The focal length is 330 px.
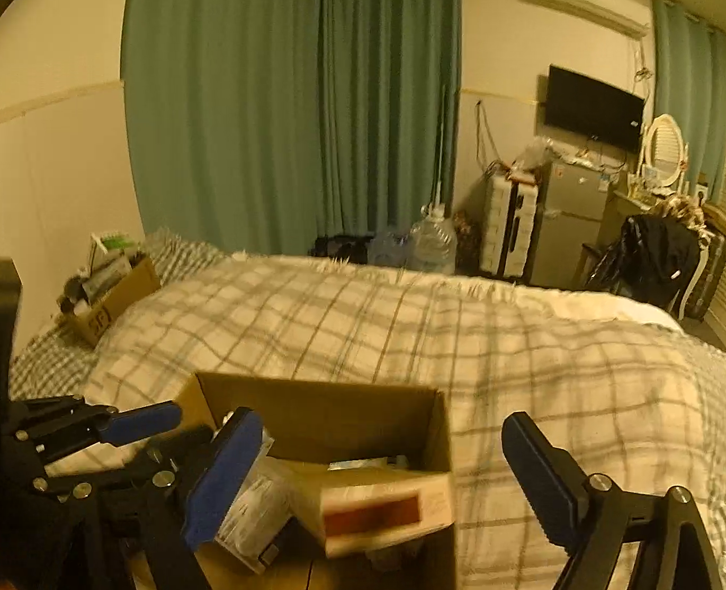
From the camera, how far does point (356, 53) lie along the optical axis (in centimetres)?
177.3

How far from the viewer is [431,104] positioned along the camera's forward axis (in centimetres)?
186.4

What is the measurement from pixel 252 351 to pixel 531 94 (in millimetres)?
2188

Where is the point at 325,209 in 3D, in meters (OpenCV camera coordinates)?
(-0.273, -0.621, 2.328)

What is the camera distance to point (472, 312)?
1.485ft

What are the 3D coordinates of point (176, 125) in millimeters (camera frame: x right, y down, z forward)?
(-646, -595, 883)

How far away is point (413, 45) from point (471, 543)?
239.5cm

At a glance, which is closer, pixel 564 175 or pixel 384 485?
pixel 384 485

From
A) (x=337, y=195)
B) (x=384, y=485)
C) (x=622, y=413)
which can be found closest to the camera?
(x=384, y=485)

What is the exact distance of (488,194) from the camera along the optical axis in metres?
1.806

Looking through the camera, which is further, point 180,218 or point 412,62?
point 412,62

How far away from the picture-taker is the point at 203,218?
113.8 cm

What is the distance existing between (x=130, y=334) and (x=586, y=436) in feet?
1.787

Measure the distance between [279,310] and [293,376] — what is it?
0.114m

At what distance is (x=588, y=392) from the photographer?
26.2 cm

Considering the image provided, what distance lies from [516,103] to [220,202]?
5.967 ft

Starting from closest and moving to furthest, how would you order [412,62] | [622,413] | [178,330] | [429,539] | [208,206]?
[429,539] → [622,413] → [178,330] → [208,206] → [412,62]

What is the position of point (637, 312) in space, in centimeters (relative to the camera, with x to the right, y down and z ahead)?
(62.1, 2.4, 54.9)

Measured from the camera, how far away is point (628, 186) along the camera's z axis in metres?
1.487

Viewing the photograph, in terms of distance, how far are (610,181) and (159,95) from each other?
2.391 m

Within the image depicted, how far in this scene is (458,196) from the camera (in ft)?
6.921

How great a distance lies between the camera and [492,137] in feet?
6.016

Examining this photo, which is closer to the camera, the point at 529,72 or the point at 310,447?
the point at 310,447
